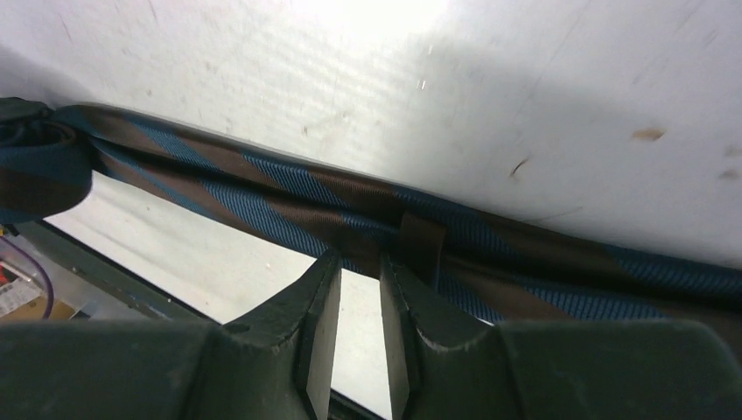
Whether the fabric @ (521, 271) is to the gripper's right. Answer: yes
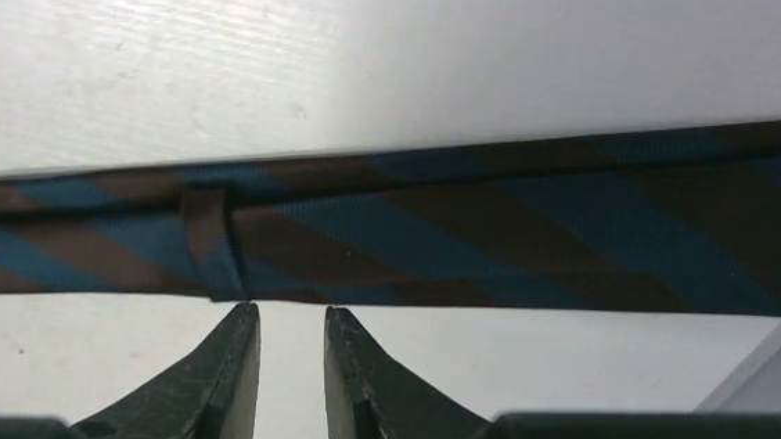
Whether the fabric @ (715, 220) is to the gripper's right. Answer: yes
